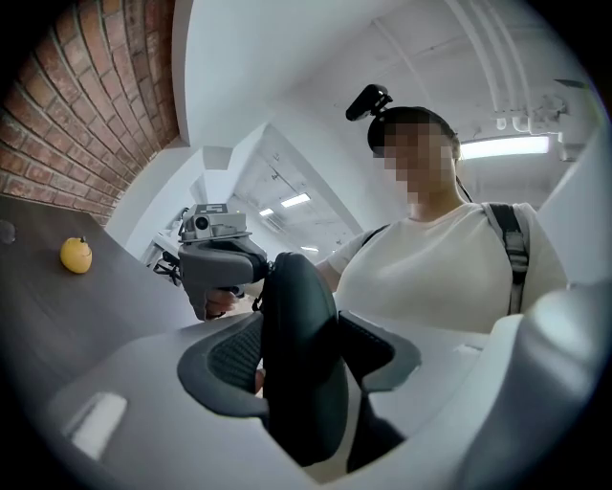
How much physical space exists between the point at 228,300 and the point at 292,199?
3.935 m

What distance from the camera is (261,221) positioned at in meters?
5.820

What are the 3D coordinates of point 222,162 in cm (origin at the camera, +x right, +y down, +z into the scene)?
(-65.3, -65.0, 103.3)

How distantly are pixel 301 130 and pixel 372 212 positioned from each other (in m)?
1.489

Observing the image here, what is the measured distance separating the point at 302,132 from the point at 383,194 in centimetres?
169.6

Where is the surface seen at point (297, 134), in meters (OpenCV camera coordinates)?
(-0.028, -1.068, 1.268)

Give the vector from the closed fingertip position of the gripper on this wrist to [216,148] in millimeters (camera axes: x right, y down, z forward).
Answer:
(-599, -696, 721)

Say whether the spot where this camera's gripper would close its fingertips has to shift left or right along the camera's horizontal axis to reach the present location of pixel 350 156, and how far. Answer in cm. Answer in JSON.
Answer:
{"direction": "right", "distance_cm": 64.8}

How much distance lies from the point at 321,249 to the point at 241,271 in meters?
5.669

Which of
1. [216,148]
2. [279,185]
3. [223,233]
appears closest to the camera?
[223,233]

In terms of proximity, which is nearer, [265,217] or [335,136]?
[335,136]

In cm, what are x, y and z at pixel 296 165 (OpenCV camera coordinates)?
(-4.2, -83.2, 149.4)

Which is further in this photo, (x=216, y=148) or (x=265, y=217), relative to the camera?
(x=265, y=217)

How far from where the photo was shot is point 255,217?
5.706 metres

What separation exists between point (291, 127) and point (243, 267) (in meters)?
1.595

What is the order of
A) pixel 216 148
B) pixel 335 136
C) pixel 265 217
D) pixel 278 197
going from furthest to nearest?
pixel 265 217, pixel 278 197, pixel 335 136, pixel 216 148

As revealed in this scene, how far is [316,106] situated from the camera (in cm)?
136.3

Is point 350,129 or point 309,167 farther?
point 350,129

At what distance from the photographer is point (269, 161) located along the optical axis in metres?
3.023

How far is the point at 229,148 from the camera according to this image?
2.840 feet

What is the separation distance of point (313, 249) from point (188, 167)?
535.1cm

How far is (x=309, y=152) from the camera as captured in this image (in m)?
1.355

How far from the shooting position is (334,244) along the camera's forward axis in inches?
206.38

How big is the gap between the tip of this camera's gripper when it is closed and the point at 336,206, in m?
1.822

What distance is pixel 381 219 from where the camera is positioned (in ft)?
7.186

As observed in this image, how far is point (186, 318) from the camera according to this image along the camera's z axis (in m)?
0.404
